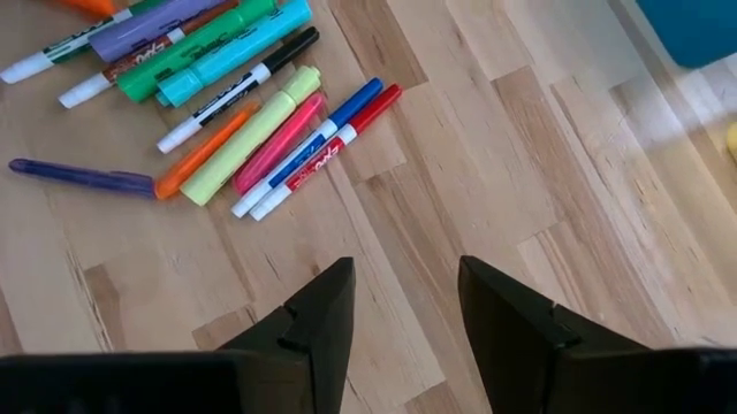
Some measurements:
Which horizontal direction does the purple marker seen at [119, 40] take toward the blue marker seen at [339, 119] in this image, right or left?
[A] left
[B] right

B

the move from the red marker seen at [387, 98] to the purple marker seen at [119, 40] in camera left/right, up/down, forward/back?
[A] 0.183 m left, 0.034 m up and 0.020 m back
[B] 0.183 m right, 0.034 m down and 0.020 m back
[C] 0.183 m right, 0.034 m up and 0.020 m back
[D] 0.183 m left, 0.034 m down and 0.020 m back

A

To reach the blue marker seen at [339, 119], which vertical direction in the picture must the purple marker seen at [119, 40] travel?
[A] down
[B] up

A

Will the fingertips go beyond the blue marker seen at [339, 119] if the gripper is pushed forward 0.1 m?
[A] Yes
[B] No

B

